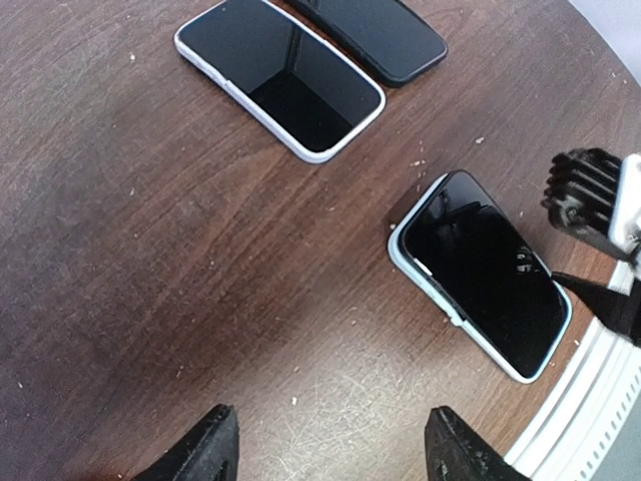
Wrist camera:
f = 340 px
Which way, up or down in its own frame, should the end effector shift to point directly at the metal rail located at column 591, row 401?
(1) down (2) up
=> (1) down
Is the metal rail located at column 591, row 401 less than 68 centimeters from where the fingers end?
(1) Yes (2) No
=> (1) Yes
